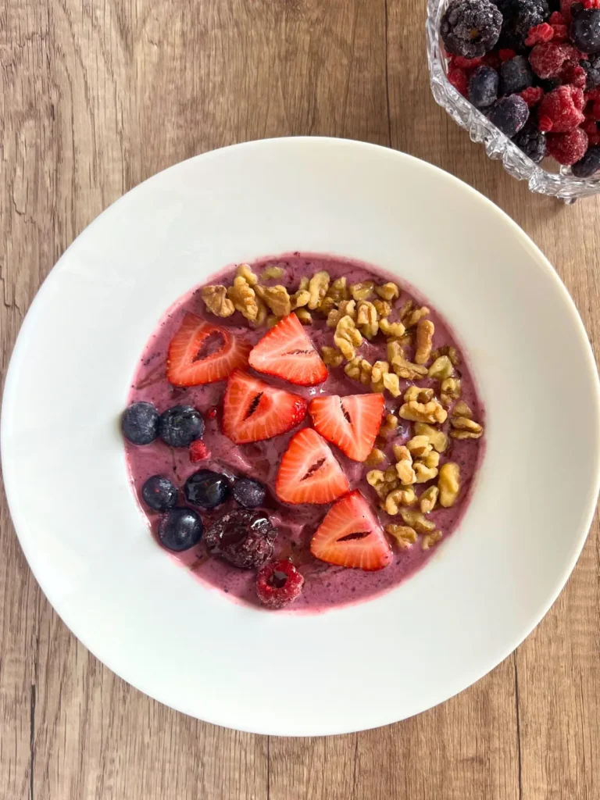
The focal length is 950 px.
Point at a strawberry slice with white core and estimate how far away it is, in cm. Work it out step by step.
Location: (352, 536)
Edge pixels: (328, 511), (382, 568)
Size in pixels = √((382 - 328)² + (568 - 511)²) = 79 px
Actual size ≈ 3.2 cm
Depth = focal length × actual size / size in pixels = 950 × 3.2 / 79 = 38.5 cm
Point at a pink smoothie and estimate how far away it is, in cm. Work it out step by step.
Location: (272, 450)
Edge pixels: (193, 291), (377, 594)
Size in pixels = √((377 - 193)² + (594 - 291)²) = 354 px
Actual size ≈ 14.7 cm
Depth = focal length × actual size / size in pixels = 950 × 14.7 / 354 = 39.4 cm
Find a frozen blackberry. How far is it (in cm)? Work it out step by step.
Location: (241, 538)
Edge pixels: (204, 538), (274, 538)
Size in pixels = 274 - 204 = 70 px
Actual size ≈ 2.8 cm
Depth = focal length × actual size / size in pixels = 950 × 2.8 / 70 = 38.0 cm
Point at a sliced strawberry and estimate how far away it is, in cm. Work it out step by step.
Location: (258, 409)
Edge pixels: (223, 405), (305, 415)
Size in pixels = √((305 - 223)² + (415 - 405)²) = 83 px
Actual size ≈ 3.4 cm
Depth = focal length × actual size / size in pixels = 950 × 3.4 / 83 = 38.9 cm
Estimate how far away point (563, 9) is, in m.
0.364
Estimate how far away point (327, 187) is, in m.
0.371
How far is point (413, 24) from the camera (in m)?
0.395
